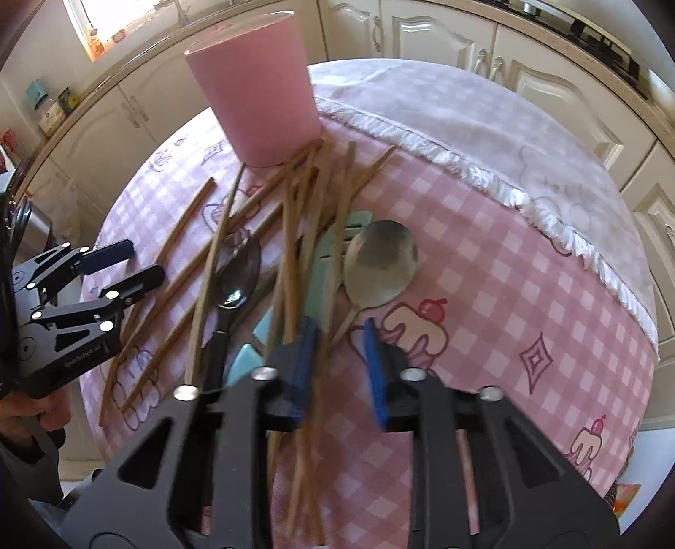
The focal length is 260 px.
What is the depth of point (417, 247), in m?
0.141
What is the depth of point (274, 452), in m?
0.103
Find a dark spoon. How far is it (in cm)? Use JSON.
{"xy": [234, 275], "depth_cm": 14.5}
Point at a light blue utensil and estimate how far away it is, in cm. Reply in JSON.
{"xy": [319, 280], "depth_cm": 14.0}
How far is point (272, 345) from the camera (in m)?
0.123
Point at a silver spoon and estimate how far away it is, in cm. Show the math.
Pixel: (379, 263)
Opposite edges: (345, 256), (383, 305)
Apparent span = sqrt((383 - 345)^2 + (305 - 256)^2) = 62 px
True span: about 3.3 cm
Distance = focal length * true span / apparent span = 260 * 3.3 / 62 = 13.8 cm
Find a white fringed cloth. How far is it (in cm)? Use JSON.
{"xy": [464, 139], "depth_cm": 17.9}
